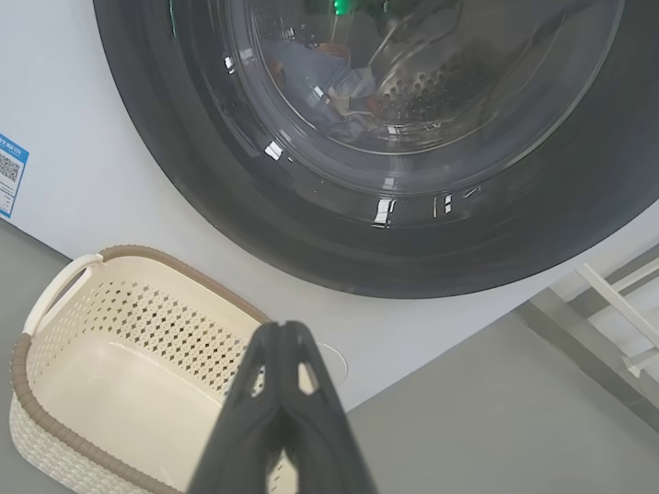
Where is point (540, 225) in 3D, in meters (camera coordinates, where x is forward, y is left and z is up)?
(0.422, -0.192, 0.018)

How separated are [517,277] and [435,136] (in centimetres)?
15.7

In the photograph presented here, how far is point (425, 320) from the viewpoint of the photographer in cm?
55.3

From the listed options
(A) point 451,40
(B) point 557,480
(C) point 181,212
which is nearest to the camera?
(A) point 451,40

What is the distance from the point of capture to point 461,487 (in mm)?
799

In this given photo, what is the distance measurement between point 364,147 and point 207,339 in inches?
12.03

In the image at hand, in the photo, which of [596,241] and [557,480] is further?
[557,480]

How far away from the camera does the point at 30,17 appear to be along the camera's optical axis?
39.3cm

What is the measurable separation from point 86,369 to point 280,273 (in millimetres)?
258

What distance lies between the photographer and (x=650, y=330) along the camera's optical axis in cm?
171.0

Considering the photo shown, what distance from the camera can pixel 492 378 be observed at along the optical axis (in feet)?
3.809

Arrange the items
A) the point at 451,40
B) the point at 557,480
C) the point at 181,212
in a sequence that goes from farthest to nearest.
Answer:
the point at 557,480
the point at 181,212
the point at 451,40

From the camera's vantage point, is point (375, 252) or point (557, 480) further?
point (557, 480)

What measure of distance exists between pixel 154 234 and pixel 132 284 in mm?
65

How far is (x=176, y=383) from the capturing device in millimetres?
566

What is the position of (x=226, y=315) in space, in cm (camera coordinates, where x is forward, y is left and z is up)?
(53.7, 12.4, -8.4)

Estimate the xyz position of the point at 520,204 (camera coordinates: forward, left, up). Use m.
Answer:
(0.421, -0.173, 0.037)

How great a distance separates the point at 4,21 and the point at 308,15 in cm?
27.9

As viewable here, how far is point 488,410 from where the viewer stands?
3.419 feet

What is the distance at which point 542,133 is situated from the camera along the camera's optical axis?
0.399 meters

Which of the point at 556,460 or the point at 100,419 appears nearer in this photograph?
the point at 100,419

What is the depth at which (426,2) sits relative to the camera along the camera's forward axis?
378 millimetres

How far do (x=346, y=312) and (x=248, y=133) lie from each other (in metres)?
0.251
